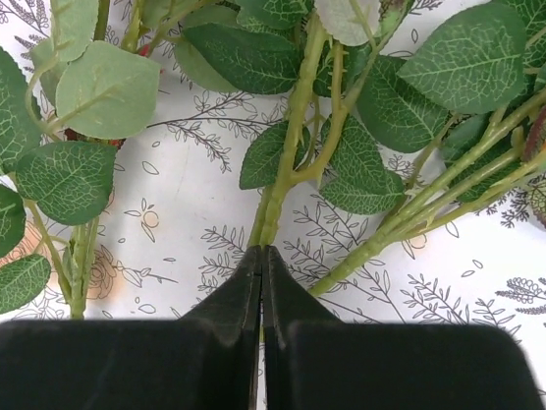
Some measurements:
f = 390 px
(1) Along the viewing direction, how far away is pixel <74, 198> in centimetres? Reply in plain English.
Solution: The camera is 14.1 centimeters from pixel <74, 198>.
(2) Where along the depth axis is pixel <135, 133>, counting from the camera in centimetres? Reply in plain English.
Solution: Pixel <135, 133> sits about 12.7 centimeters away.
(3) I need to know: is pixel <228, 274> nearer the camera than pixel <394, 51> is?
Solution: No
(4) How far away does pixel <323, 298> sit from the point where this was shot in centimetres? Reply in plain English.
Solution: About 17.0 centimeters from the camera.
(5) Which has the larger depth value, pixel <3, 85> or pixel <286, 212>? Reply in plain English.
Solution: That would be pixel <286, 212>.
(6) Straight-line distance, pixel <286, 212> to pixel <3, 85> in centimetres? Reply in plain English.
Solution: The distance is about 11.2 centimeters.
